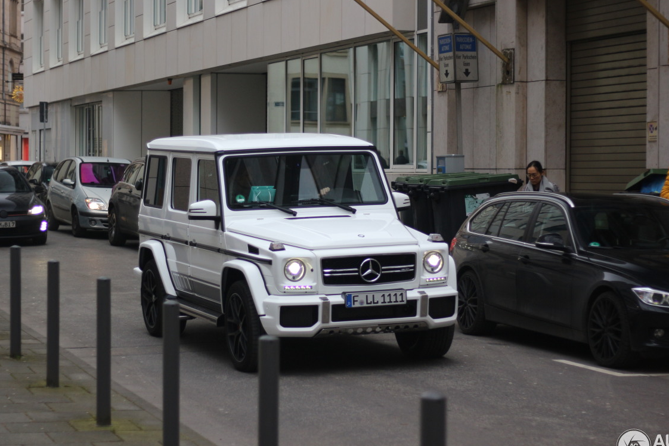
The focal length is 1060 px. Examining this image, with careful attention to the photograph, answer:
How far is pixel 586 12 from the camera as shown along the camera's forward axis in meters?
16.9

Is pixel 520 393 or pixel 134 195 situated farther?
pixel 134 195

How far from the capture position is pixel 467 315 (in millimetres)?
10531

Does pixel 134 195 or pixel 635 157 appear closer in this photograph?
pixel 635 157

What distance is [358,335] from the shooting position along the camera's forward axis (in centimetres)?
1024

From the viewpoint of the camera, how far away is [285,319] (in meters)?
7.76

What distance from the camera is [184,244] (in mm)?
9457

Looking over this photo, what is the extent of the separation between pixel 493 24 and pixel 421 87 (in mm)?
2250

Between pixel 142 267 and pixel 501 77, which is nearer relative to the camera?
pixel 142 267

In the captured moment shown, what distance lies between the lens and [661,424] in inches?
261

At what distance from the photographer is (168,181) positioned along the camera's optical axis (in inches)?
390

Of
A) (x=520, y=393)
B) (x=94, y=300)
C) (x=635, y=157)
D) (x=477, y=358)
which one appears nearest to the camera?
(x=520, y=393)

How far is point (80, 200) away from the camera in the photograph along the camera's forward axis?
72.9 ft

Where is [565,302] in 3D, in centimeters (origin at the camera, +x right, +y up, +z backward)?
(196, -67, -904)

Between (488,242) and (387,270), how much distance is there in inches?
104

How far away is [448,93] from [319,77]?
18.3 feet

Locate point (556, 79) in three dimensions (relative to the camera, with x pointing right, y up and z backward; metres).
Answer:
(3.64, 2.35, -17.41)

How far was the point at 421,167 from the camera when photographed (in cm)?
2060

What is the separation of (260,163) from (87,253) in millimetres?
10724

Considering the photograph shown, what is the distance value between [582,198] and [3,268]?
10.0m

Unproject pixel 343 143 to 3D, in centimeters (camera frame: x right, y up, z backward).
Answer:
(8, 69, -928)

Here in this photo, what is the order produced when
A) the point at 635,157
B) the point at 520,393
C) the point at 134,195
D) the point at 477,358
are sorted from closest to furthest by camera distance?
the point at 520,393
the point at 477,358
the point at 635,157
the point at 134,195

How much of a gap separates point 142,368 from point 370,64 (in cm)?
1457
